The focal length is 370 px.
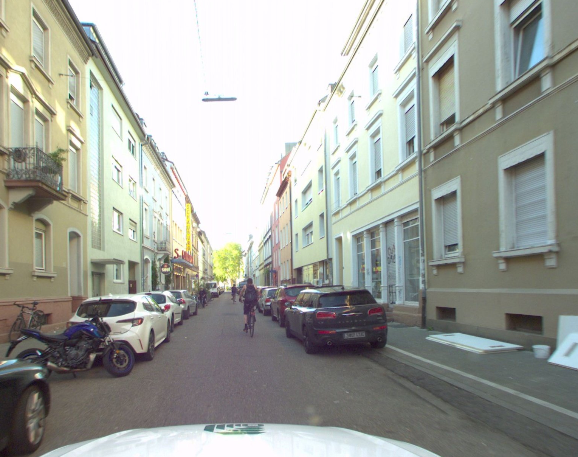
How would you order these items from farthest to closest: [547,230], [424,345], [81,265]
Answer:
[81,265]
[424,345]
[547,230]

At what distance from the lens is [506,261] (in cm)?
845

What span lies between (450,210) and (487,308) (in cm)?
301

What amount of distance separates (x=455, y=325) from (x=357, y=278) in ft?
26.6

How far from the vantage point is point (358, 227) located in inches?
673

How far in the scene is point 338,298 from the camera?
820cm

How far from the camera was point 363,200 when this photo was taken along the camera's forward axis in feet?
54.7

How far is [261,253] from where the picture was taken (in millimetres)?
67062

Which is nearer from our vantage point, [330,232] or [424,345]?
[424,345]

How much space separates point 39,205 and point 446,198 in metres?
11.8

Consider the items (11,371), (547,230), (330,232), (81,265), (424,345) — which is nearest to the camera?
(11,371)

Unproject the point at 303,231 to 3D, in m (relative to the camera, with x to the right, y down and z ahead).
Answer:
(0.85, 0.32, 28.48)

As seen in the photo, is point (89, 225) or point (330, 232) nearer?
point (89, 225)

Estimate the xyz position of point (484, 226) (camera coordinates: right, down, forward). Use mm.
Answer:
(4248, 20, 9198)

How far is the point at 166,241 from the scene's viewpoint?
3018 cm

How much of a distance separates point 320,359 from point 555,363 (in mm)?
3752

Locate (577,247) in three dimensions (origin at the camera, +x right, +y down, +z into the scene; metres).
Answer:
(4.65, 0.39, 6.96)

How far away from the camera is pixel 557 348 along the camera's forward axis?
6.56 metres

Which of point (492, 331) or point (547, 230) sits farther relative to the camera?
point (492, 331)

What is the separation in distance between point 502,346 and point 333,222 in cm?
1356

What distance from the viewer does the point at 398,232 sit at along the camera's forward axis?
44.7 feet

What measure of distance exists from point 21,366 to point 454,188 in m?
10.1

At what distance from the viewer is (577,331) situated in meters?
6.59
